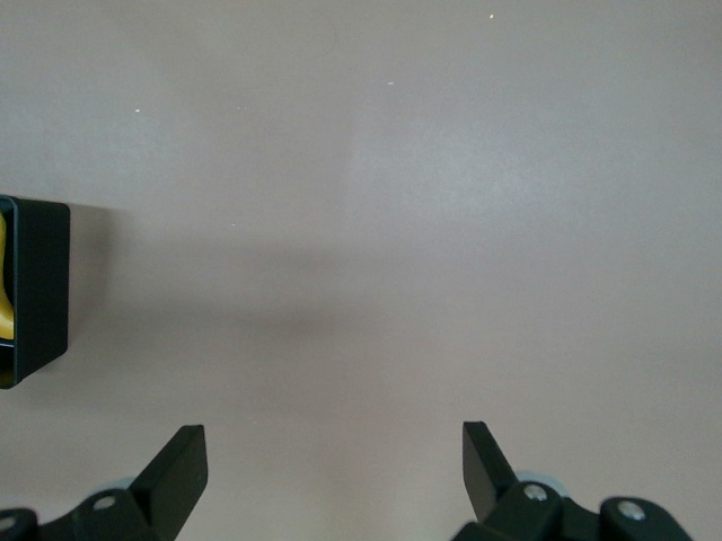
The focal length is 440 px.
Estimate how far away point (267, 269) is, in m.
0.608
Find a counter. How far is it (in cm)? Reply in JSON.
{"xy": [395, 224], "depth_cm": 58.9}
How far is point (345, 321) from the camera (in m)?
0.613
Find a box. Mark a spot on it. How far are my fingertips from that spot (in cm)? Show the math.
Where the fingertips would meet: at (335, 431), depth ~ 16.4 cm
Box: at (40, 289), depth ~ 55.9 cm
Ahead = object depth - fingertip depth = 55.9 - 16.4 = 39.5 cm
Right of the fingertips ~ -40.8 cm
Down from the fingertips ~ -3.8 cm
Total distance = sqrt(ahead**2 + right**2 + down**2) = sqrt(39.5**2 + (-40.8)**2 + (-3.8)**2) = 56.9 cm
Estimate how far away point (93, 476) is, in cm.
67.3
